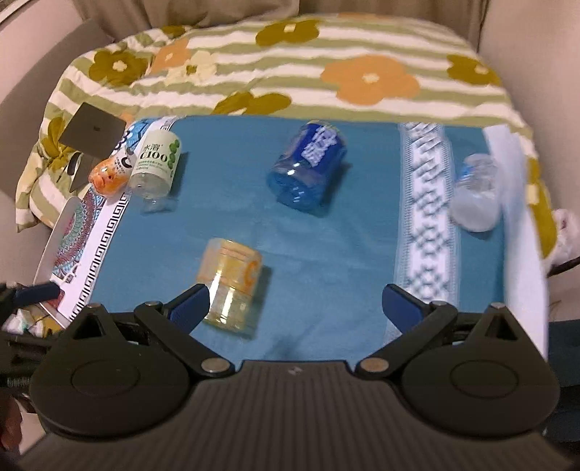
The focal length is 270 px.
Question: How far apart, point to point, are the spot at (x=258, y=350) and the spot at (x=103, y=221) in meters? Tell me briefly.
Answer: 0.326 metres

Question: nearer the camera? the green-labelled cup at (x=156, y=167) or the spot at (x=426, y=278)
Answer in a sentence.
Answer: The spot at (x=426, y=278) is in front.

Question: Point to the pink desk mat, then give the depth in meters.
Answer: The camera can't see the pink desk mat from here.

